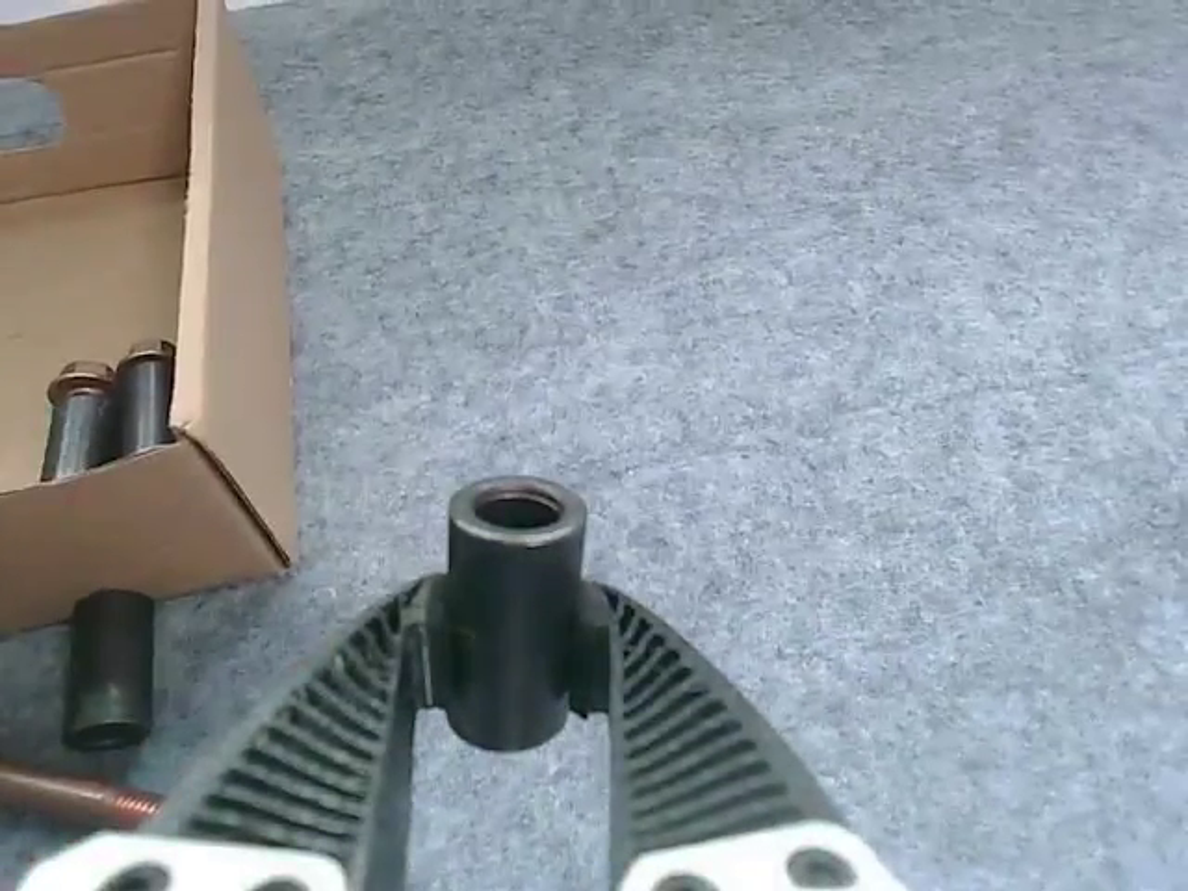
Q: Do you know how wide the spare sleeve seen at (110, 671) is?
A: Roughly 0.019 meters.
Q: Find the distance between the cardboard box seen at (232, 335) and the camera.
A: 0.213 meters from the camera.
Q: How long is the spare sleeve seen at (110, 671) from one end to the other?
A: Probably 0.036 meters.
